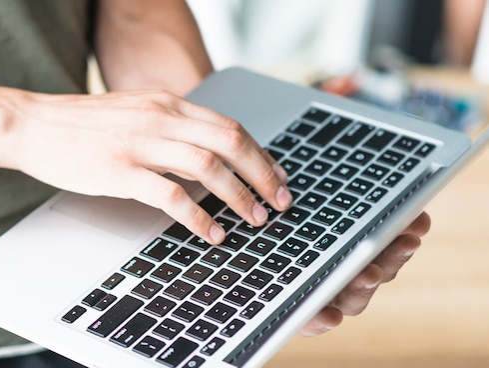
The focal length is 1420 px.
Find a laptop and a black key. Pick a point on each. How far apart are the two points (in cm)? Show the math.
Laptop: at (233, 284), depth ~ 86.5 cm
Black key: at (115, 316), depth ~ 84.6 cm
Difference in the image plane ~ 7.3 cm
Depth difference = 86.5 - 84.6 = 1.9 cm
Distance = sqrt(difference in the image plane**2 + depth difference**2) = sqrt(7.3**2 + 1.9**2) = 7.5 cm
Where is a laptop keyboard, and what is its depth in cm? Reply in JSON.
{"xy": [251, 257], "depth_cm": 88.5}
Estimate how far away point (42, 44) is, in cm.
102.5
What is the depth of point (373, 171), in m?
0.95
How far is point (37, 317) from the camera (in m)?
0.85
